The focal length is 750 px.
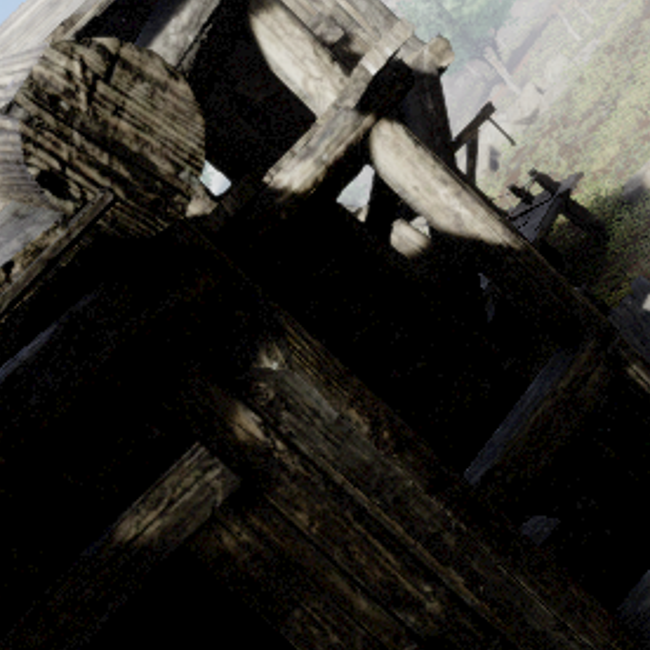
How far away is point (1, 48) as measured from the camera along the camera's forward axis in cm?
651

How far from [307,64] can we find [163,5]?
3.52ft

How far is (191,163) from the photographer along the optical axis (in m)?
2.46

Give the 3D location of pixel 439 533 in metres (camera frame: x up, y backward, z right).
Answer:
(-0.86, -2.99, 0.47)

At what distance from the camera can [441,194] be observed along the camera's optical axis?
610 cm

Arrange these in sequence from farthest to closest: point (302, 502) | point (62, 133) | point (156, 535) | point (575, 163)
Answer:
1. point (575, 163)
2. point (302, 502)
3. point (156, 535)
4. point (62, 133)

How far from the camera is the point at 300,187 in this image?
5.74 meters

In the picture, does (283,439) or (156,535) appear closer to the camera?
(156,535)

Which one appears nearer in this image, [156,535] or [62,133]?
[62,133]

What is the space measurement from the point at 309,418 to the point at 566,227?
71.2ft

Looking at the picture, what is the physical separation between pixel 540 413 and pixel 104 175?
4.42 meters

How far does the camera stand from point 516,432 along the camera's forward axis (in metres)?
5.81

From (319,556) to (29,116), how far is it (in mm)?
1819

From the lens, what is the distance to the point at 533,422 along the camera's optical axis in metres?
5.86

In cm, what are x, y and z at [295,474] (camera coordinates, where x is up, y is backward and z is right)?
(-61, -296, -11)

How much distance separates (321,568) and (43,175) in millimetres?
1718

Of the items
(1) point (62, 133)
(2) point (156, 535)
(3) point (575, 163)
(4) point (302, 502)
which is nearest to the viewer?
(1) point (62, 133)

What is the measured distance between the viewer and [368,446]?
9.73 ft

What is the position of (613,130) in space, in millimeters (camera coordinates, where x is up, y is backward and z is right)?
(5558, -23369, 8610)

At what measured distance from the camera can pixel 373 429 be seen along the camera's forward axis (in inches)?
118

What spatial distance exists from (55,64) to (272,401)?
135cm

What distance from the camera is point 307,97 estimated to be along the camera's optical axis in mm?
6158
